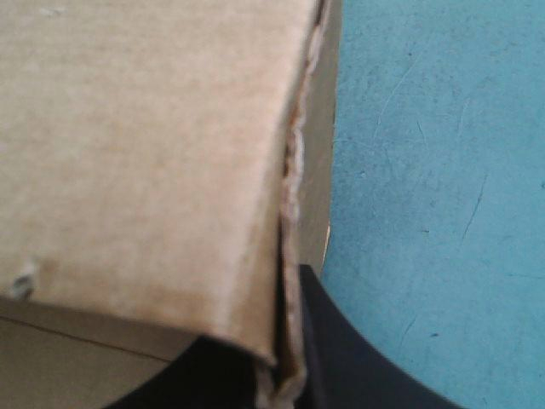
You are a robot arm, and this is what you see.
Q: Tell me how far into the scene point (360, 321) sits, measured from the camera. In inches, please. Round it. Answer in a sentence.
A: It's about 9 inches away.
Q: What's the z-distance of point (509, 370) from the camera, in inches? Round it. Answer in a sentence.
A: It's roughly 9 inches from the lens.
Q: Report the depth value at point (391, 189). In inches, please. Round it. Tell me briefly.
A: Around 10 inches.
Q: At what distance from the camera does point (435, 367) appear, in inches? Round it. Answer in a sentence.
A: I'd estimate 9 inches.
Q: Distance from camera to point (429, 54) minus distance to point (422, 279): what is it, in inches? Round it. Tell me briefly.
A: 2 inches behind.
